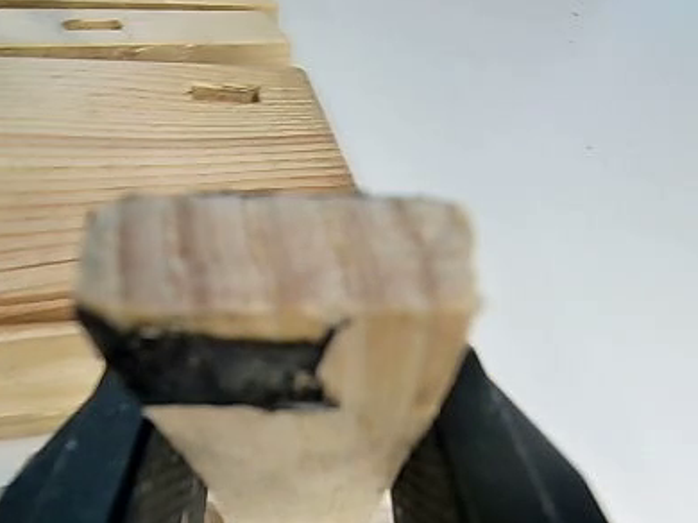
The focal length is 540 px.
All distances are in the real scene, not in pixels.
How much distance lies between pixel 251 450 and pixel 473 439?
26 millimetres

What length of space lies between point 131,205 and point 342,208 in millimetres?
21

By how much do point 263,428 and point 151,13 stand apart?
0.317 m

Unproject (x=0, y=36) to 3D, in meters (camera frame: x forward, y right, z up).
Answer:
(0.268, -0.174, 0.112)

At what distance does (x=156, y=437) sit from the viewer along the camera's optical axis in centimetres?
6.3

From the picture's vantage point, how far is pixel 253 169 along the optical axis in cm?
22.9

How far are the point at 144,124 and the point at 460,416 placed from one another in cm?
20.8

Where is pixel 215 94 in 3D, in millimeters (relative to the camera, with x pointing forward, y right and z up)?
(262, -64, 80)

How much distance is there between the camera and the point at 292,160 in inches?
9.50

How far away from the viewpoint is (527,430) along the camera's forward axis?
2.57 inches

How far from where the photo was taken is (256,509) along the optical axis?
81 millimetres

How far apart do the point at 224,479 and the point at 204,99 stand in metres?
0.226

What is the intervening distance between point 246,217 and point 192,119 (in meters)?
0.204

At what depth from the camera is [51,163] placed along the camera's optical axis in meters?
0.203

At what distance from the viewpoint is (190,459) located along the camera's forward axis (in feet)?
0.216

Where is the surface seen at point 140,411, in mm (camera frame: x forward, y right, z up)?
(64, -25, -18)

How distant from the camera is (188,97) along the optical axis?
0.251m

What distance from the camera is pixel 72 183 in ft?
0.653
